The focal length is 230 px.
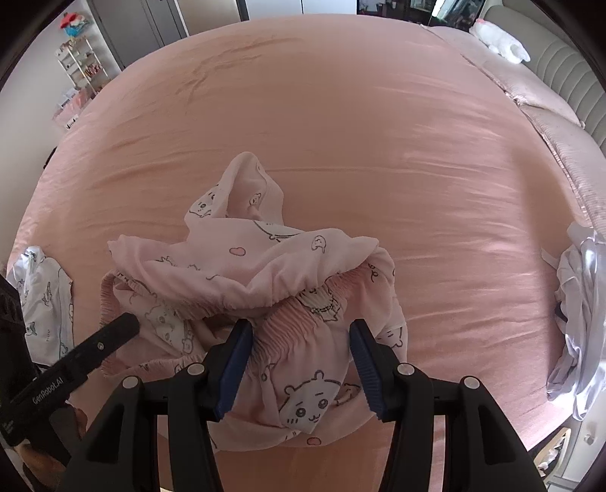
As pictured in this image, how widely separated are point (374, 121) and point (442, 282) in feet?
0.661

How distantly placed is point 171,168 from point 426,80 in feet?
1.405

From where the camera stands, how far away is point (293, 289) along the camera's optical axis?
121 millimetres

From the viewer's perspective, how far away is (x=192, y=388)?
6.9cm

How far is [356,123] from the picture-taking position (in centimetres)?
23.8

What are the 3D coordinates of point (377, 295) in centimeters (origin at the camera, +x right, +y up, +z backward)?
(4.6, -1.8, -13.7)

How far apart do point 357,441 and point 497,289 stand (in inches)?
7.47

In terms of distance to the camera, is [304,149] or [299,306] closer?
[299,306]

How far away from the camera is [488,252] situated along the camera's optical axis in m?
0.183

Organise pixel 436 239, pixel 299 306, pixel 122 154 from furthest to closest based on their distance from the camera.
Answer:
pixel 122 154 → pixel 436 239 → pixel 299 306

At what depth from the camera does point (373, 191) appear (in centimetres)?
20.9

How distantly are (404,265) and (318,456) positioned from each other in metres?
0.177

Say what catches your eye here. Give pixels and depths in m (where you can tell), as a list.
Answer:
- pink printed shorts [265,265]
- pink bed [360,133]: 0.233 m

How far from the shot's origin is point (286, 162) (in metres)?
0.225

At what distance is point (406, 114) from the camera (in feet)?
0.796

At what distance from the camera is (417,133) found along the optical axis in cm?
23.1

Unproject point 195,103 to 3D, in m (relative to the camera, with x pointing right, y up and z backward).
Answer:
(-0.165, 0.252, -0.278)

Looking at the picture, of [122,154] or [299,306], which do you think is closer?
[299,306]
